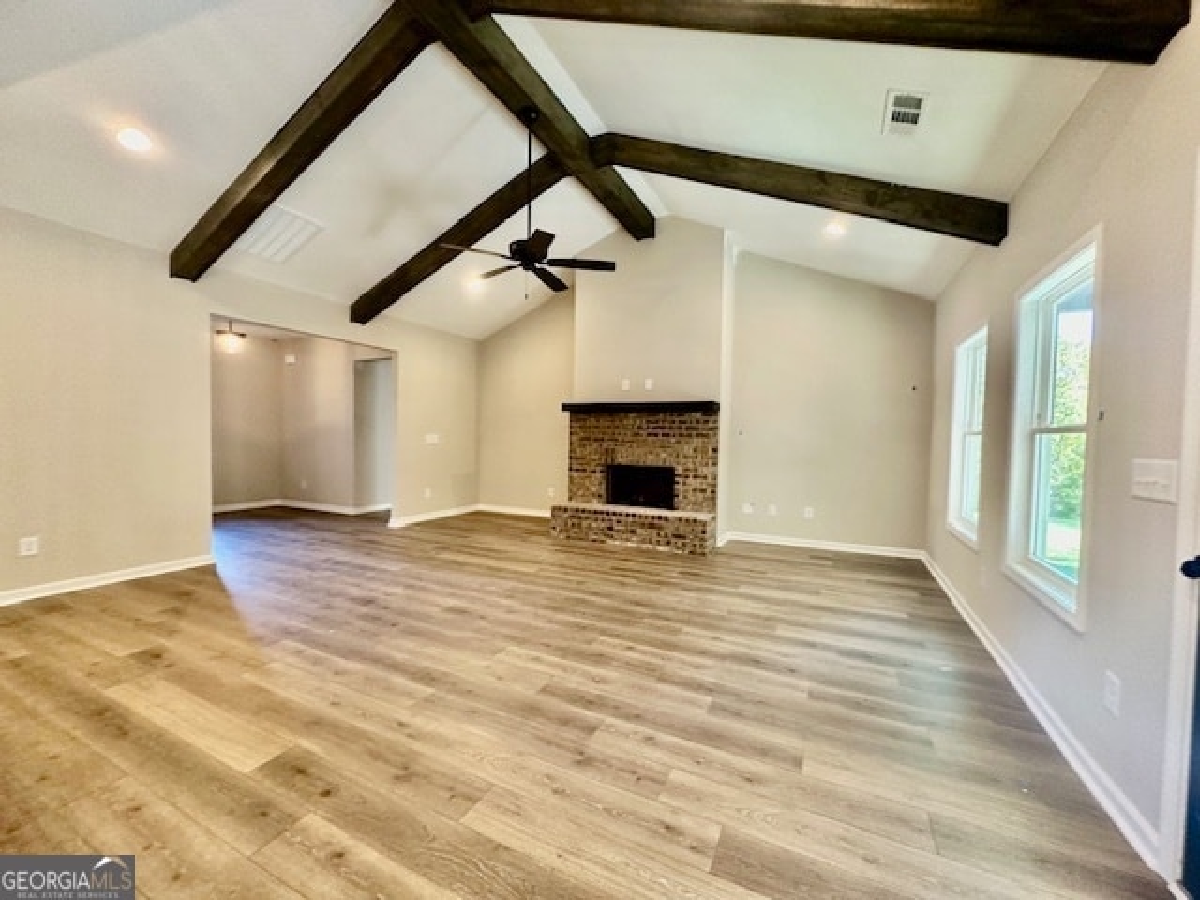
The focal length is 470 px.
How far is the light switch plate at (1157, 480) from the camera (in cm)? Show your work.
Opposite edges: (1130, 480), (1178, 480)
Real size ~ 15.1 cm
Size in the image = 1178 - 1130 = 48 px
Depth = focal length * real size / size in the image = 470 * 15.1 / 48 = 147.9 cm
